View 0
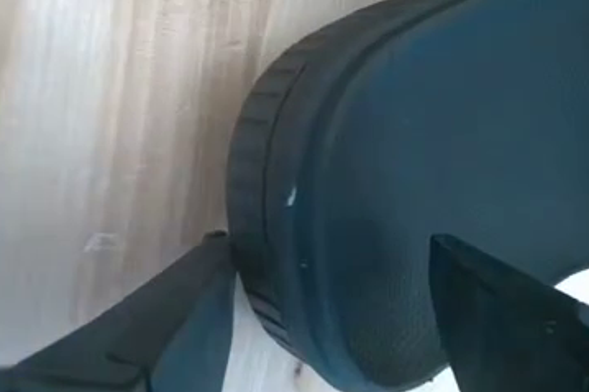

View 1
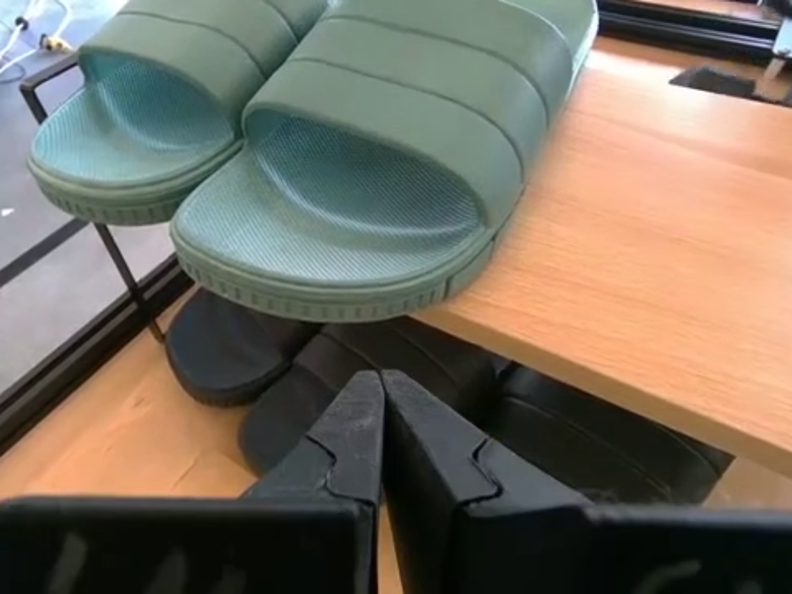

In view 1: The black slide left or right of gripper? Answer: left
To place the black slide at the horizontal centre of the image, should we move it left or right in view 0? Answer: left
